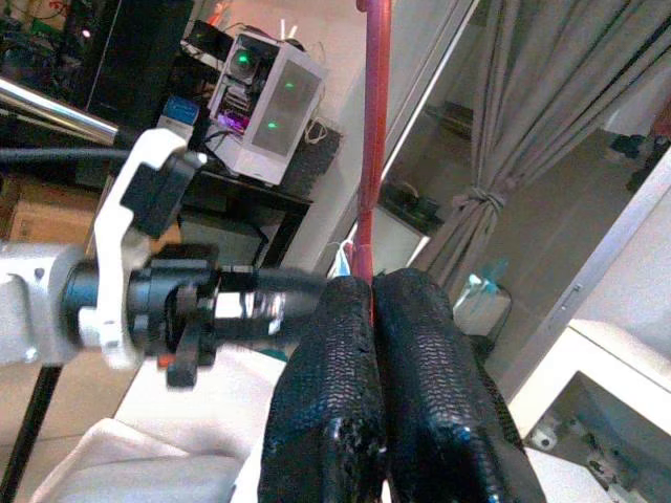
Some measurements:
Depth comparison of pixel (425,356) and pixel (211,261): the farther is pixel (211,261).
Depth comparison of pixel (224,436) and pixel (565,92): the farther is pixel (565,92).
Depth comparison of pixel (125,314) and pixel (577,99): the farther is pixel (577,99).
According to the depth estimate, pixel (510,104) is 122 cm from the camera.
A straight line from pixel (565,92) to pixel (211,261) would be 121 cm long.
